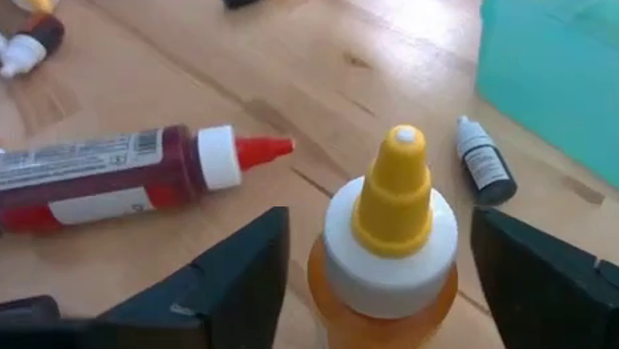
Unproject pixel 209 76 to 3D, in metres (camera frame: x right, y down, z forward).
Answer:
(-0.059, -0.058, 0.262)

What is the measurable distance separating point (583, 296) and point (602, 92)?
15.3 cm

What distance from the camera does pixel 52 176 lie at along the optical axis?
7.12 inches

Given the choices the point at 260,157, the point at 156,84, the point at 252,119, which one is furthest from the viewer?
the point at 156,84

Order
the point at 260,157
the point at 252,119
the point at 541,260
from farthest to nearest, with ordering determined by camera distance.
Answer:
the point at 252,119 → the point at 260,157 → the point at 541,260

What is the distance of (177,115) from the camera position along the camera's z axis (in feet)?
0.800

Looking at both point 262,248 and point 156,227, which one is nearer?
point 262,248

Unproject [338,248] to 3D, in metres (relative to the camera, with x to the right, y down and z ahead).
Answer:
(0.006, 0.014, 0.085)

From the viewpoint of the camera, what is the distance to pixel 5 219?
18.4cm

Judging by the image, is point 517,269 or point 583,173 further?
point 583,173

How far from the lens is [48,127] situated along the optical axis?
0.244 meters

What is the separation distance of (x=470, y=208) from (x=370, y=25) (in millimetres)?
151

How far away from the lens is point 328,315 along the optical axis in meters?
0.094

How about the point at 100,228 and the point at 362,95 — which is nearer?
the point at 100,228

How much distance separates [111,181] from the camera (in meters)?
0.182

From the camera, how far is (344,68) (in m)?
0.260

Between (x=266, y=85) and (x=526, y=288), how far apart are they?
0.656 ft

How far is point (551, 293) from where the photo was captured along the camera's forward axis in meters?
0.073

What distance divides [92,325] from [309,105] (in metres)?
0.212

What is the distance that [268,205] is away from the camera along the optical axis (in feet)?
0.672

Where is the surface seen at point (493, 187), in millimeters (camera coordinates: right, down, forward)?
(81, 6, 185)

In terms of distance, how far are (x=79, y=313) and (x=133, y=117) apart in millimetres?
108
